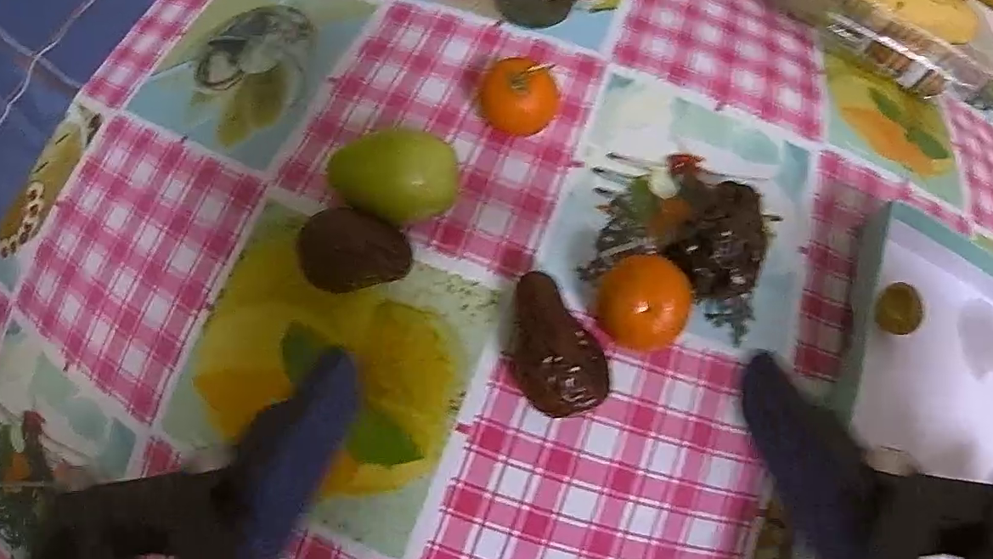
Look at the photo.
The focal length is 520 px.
Prompt: In a mirror-image copy of this picture, where would the green fruit near column 395, row 175 be relative to the tangerine near column 646, row 298: left or right?
Response: Right

Prompt: Starting at the green fruit near column 395, row 175 in the picture, which horizontal direction leads toward the tangerine near column 646, row 298, left or right?
Response: Right

